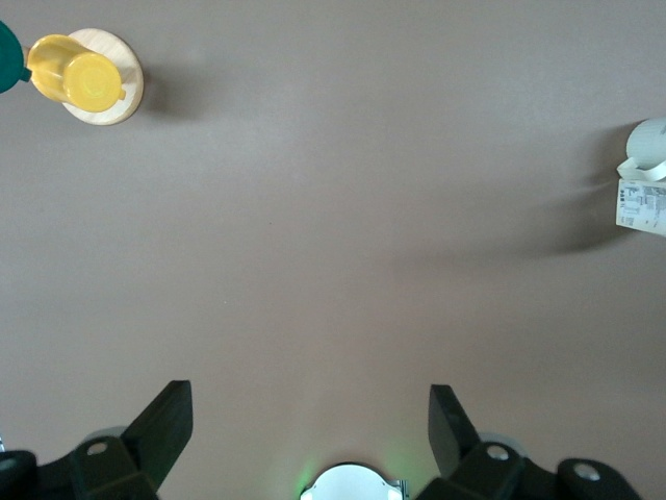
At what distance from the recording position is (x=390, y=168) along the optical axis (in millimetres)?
608

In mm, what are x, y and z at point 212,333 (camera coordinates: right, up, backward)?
(-210, -135, -684)

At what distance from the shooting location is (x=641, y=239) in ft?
2.033

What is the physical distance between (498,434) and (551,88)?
0.575 metres

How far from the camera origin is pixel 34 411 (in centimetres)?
73.3

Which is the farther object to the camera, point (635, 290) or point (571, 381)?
point (571, 381)

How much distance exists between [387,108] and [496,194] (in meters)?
0.209

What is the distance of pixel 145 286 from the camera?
0.668 m

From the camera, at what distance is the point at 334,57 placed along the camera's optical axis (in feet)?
1.883

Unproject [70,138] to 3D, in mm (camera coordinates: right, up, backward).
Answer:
(-409, 179, -614)

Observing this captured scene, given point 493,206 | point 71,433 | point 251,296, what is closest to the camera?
point 493,206

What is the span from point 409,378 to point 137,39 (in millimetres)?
676

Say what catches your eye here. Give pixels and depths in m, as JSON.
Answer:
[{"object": "cup", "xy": [647, 151], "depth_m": 0.544}, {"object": "milk", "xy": [640, 204], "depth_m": 0.563}]

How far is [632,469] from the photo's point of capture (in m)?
0.716

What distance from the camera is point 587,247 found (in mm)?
626

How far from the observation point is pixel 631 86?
569 millimetres

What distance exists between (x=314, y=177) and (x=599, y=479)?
557 mm

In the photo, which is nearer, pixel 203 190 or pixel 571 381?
pixel 203 190
